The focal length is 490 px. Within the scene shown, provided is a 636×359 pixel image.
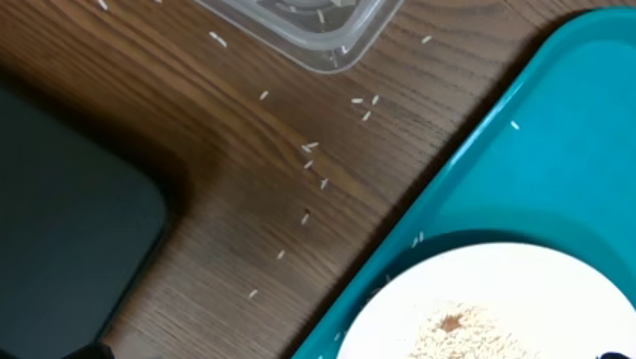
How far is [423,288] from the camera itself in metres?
0.27

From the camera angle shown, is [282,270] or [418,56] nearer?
[418,56]

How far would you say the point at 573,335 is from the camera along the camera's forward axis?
0.28 metres

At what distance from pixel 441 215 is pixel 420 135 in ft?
0.15

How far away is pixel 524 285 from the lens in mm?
271

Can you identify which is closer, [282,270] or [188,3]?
[188,3]

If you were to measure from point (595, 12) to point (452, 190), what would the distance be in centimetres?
11.6

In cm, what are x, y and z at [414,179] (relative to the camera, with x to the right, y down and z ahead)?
(5.5, 0.0, 27.7)

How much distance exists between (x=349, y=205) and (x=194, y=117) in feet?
0.32

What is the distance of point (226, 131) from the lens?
279mm

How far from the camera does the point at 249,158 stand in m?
0.28

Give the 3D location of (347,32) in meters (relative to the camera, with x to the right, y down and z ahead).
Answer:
(0.016, -0.078, 0.265)

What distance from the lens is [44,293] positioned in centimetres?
29.7

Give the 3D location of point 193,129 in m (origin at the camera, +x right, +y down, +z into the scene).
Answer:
(-0.069, -0.028, 0.280)

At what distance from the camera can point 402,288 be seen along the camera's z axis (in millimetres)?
266

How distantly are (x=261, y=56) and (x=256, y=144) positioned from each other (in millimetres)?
48

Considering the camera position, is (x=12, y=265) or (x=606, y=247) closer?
(x=606, y=247)

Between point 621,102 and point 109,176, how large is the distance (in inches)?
11.24

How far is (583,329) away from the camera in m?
0.27

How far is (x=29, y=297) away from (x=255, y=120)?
0.17 m

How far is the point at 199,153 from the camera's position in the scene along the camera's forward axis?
282 millimetres
